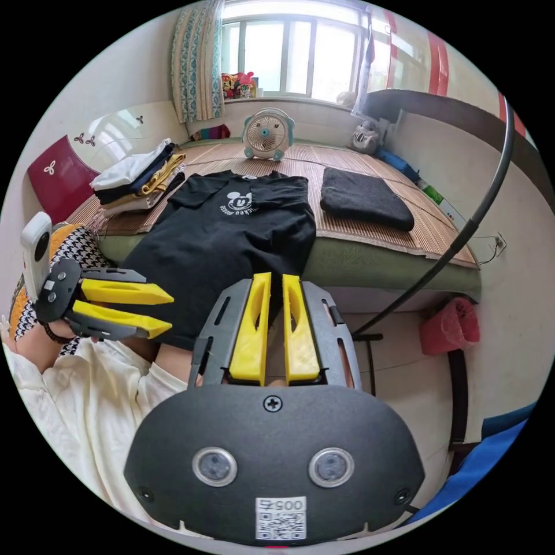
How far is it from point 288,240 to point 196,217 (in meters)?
0.343

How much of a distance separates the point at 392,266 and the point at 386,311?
17.4 cm

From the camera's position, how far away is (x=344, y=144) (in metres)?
1.433

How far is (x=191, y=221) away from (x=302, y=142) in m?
1.649

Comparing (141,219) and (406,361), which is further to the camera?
(406,361)

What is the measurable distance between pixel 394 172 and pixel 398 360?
4.880 ft

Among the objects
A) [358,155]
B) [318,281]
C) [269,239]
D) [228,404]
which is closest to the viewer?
[228,404]

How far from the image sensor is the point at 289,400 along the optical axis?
0.046 meters

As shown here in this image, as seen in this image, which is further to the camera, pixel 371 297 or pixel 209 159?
pixel 209 159

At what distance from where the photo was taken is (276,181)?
639 millimetres

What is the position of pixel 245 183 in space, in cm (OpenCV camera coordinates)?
(-14.7, -43.6, 63.9)

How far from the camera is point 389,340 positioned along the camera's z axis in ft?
2.731

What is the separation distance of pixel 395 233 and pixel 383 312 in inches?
11.75

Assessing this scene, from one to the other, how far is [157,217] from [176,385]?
1.980ft

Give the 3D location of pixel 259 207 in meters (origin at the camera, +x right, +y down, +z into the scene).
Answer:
(-0.069, -0.261, 0.532)

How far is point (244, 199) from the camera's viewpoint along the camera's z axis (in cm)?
56.8

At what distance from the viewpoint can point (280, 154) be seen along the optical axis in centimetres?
80.8

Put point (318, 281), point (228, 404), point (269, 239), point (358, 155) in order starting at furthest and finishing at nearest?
point (358, 155), point (318, 281), point (269, 239), point (228, 404)

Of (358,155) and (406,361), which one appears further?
(358,155)

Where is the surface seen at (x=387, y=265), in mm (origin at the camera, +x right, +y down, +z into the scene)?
(354, -54, 461)

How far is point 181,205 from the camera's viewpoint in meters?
0.531

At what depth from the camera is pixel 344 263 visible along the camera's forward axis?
1.530 ft

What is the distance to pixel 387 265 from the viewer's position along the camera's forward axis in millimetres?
461
